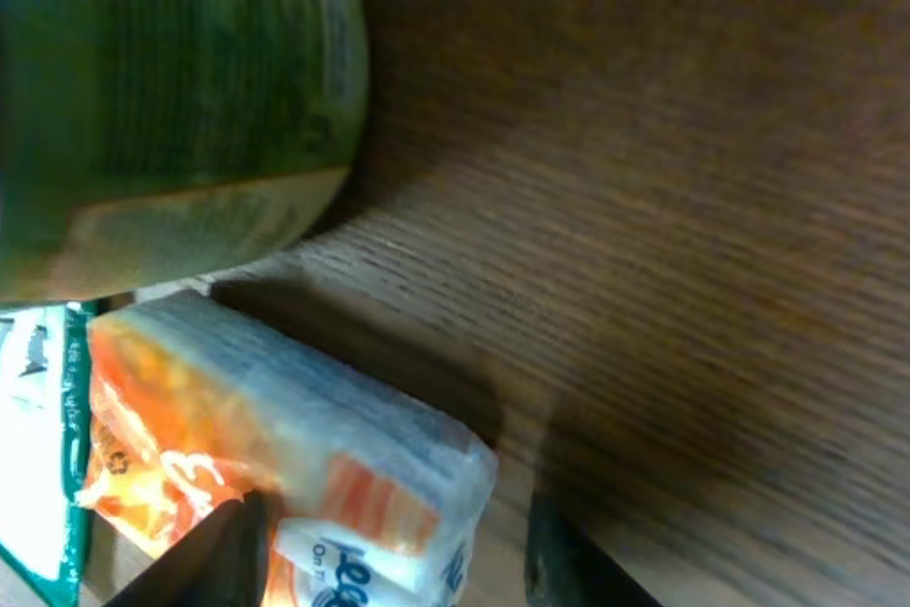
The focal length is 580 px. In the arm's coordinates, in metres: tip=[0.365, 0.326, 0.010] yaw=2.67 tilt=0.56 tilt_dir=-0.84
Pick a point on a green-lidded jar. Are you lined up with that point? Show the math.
Green-lidded jar: at (81, 149)
Going straight down, the gripper lands at: (379, 535)
Offset right in the image ≈ -0.010 m
Offset up in the image ≈ 0.059 m
Image right, in the arm's axes = (cos(yaw), sin(yaw)) = (cos(2.67), sin(2.67)) = (-0.891, 0.454)
Image up, in the arm's axes = (-sin(yaw), cos(yaw)) = (-0.454, -0.891)
Move = offset right × image right + offset up × image up = -0.010 × (-0.891, 0.454) + 0.059 × (-0.454, -0.891) = (-0.018, -0.057) m
Goal = tip + move = (0.365, 0.326) + (-0.018, -0.057) = (0.347, 0.269) m
Length of the move = √((-0.018)² + (-0.057)²) = 0.060 m
Lined up (within 0.02 m)? 0.060 ≥ 0.02, so no
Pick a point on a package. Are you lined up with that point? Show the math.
Package: at (236, 413)
Going straight down, the gripper lands at: (379, 535)
Offset right in the image ≈ -0.022 m
Offset up in the image ≈ 0.019 m
Image right, in the arm's axes = (cos(yaw), sin(yaw)) = (cos(2.67), sin(2.67)) = (-0.891, 0.454)
Image up, in the arm's axes = (-sin(yaw), cos(yaw)) = (-0.454, -0.891)
Move = offset right × image right + offset up × image up = -0.022 × (-0.891, 0.454) + 0.019 × (-0.454, -0.891) = (0.011, -0.027) m
Goal = tip + move = (0.365, 0.326) + (0.011, -0.027) = (0.376, 0.299) m
Length of the move = √(0.011² + (-0.027)²) = 0.029 m
Lined up (within 0.02 m)? 0.029 ≥ 0.02, so no
